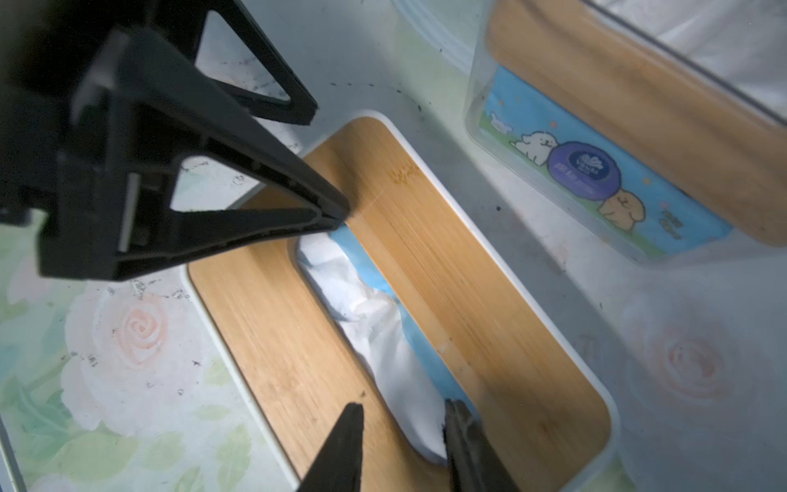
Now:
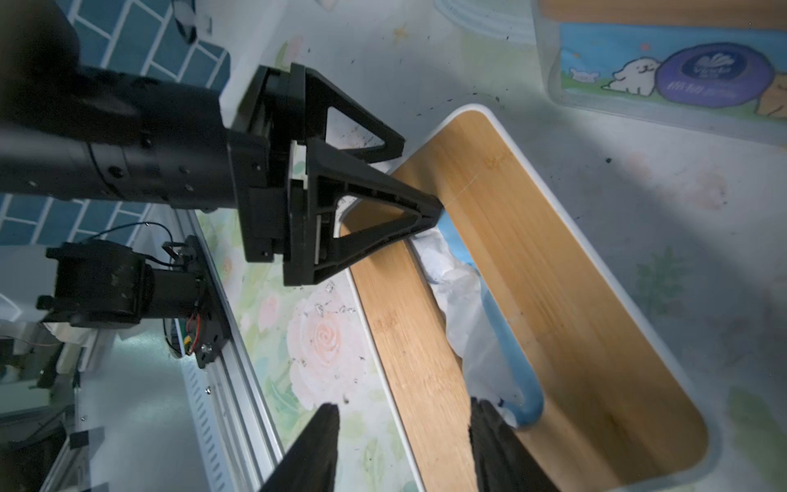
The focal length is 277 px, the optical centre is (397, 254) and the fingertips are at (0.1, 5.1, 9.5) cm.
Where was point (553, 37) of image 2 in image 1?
[487, 75]
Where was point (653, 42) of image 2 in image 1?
[560, 124]
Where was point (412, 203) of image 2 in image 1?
[311, 195]
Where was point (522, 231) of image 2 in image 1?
[439, 249]
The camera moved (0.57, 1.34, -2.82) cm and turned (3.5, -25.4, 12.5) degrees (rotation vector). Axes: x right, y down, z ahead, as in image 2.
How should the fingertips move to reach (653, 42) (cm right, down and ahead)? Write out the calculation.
In image 1: (560, 124)
Lens distortion: small
With the camera's turn undone = (560, 124) rotated by (-3.5, 25.4, -12.5) degrees = (734, 27)
Disparity in x = 734 − 653 = 81 px
Pixels from centre = 734 − 397 = 337 px
Depth = (focal length × move right − pixels from centre × move ahead) / disparity = (277 × 0.57 − 337 × (-2.82)) / 81 = (157.89 − (-950.34)) / 81 = 1108.23 / 81 = 13.7 cm
Right of the camera ≈ 12.7 cm
Down from the camera ≈ -9.8 cm
From the fingertips = (right, down, depth) − fingertips = (12.7, -9.8, 13.7) − (0.1, 5.1, 9.5) = (12.6, -14.9, 4.2) cm
Would closing now pinch that exact spot? no
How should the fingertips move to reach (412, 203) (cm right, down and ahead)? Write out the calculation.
In image 1: (311, 195)
Lens distortion: small
With the camera's turn undone = (311, 195) rotated by (-3.5, 25.4, -12.5) degrees = (428, 221)
Disparity in y = 221 − 203 = 18 px
Pixels from centre = 221 − 254 = -33 px
Depth = (focal length × move down − pixels from centre × move ahead) / disparity = (277 × 1.34 − (-33) × (-2.82)) / 18 = (371.18 − 93.06) / 18 = 278.12 / 18 = 15.5 cm
Right of the camera ≈ 0.8 cm
Down from the camera ≈ -2.6 cm
From the fingertips = (right, down, depth) − fingertips = (0.8, -2.6, 15.5) − (0.1, 5.1, 9.5) = (0.7, -7.7, 6.0) cm
Would closing now pinch that exact spot? no
